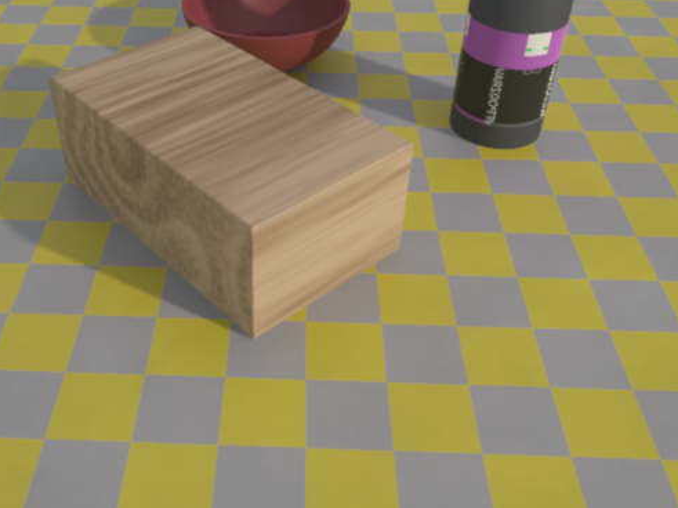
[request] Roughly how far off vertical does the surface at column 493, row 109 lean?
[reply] 0 deg
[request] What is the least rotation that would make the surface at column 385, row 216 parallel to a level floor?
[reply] 90 deg
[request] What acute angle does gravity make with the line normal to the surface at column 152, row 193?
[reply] 90 deg
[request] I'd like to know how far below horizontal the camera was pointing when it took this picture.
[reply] 41 deg
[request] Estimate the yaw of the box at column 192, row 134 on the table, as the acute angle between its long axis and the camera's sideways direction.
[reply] 45 deg
